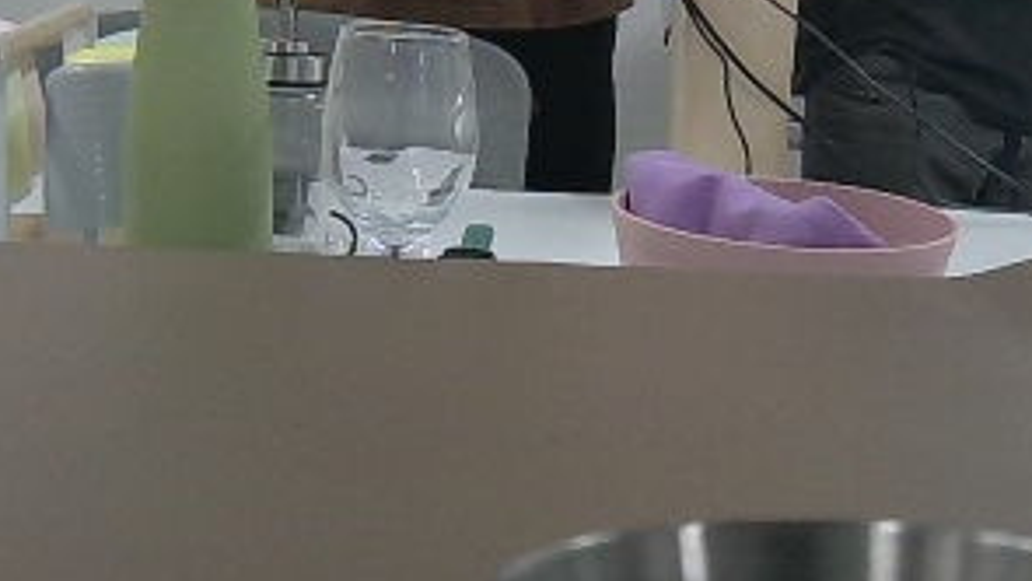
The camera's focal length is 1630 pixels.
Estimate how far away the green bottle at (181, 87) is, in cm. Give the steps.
Real span ≈ 6.0 cm
Edges: (131, 87), (264, 87)
Span in pixels = 264 - 131 = 133 px
Distance = focal length · real span / span in pixels = 1630 · 6.0 / 133 = 73.5 cm
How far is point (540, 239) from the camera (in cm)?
124.5
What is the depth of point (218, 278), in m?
0.67
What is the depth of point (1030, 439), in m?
0.54
